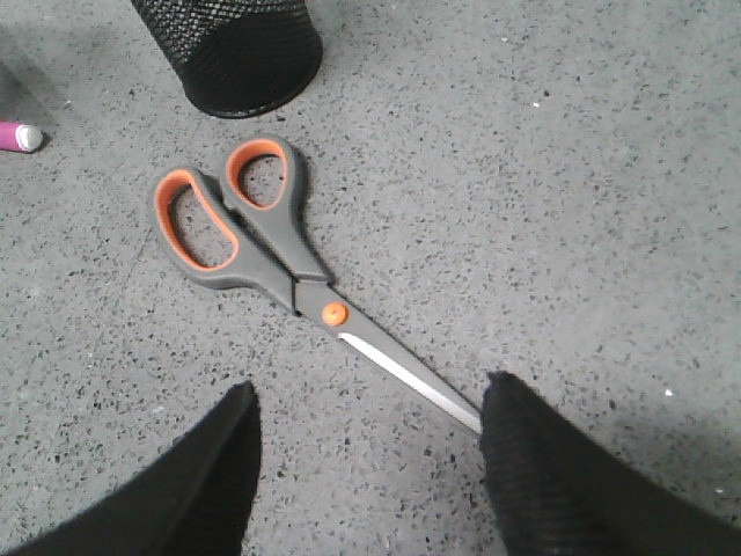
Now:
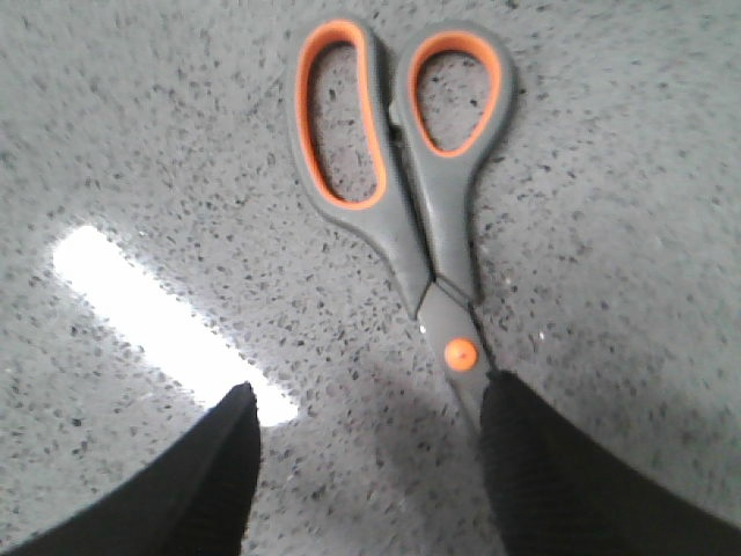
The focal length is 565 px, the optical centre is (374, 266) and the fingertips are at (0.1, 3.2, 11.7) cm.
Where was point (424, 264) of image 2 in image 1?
[283, 273]
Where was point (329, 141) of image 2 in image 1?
[198, 245]
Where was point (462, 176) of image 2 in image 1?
[285, 212]
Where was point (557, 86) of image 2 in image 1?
[328, 145]
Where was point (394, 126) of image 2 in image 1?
[232, 211]
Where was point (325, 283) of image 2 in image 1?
[229, 328]
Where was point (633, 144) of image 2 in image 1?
[389, 149]
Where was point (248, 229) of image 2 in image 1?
[162, 324]
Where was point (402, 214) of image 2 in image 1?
[256, 253]
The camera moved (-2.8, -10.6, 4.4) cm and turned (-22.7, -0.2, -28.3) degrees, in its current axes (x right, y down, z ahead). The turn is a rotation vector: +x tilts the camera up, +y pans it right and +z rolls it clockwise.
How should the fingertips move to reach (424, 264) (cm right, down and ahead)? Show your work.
Same point in image 1: (283, 273)
Lens distortion: small
With the camera's turn undone = (283, 273) rotated by (22.7, 0.2, 28.3) degrees = (343, -2)
Shift in y = -2 − 264 = -266 px
Pixels from centre = -2 − 266 = -268 px
Depth = (focal length × move down − pixels from centre × move ahead) / shift = (565 × (-10.6) − (-268) × 4.4) / (-266) = (-5989 − (-1179.2)) / (-266) = -4809.8 / (-266) = 18.1 cm
Right of the camera = (x − centre x) × depth / focal length = (424 − 374) × 18.1 / 565 = 1.6 cm
Down from the camera = (y − centre y) × depth / focal length = (264 − 266) × 18.1 / 565 = -0.1 cm
From the fingertips = (right, down, depth) − fingertips = (1.6, -0.1, 18.1) − (0.1, 3.2, 11.7) = (1.5, -3.3, 6.4) cm
If I closed now, would that point be between the fingertips? no
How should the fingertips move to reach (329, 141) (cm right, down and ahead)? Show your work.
Same point in image 1: (198, 245)
Lens distortion: small
With the camera's turn undone = (198, 245) rotated by (22.7, 0.2, 28.3) degrees = (272, -82)
Shift in y = -82 − 141 = -223 px
Pixels from centre = -82 − 266 = -348 px
Depth = (focal length × move down − pixels from centre × move ahead) / shift = (565 × (-10.6) − (-348) × 4.4) / (-223) = (-5989 − (-1531.2)) / (-223) = -4457.8 / (-223) = 20.0 cm
Right of the camera = (x − centre x) × depth / focal length = (329 − 374) × 20.0 / 565 = -1.6 cm
Down from the camera = (y − centre y) × depth / focal length = (141 − 266) × 20.0 / 565 = -4.4 cm
From the fingertips = (right, down, depth) − fingertips = (-1.6, -4.4, 20.0) − (0.1, 3.2, 11.7) = (-1.7, -7.6, 8.3) cm
If I closed now, would that point be between the fingertips? no
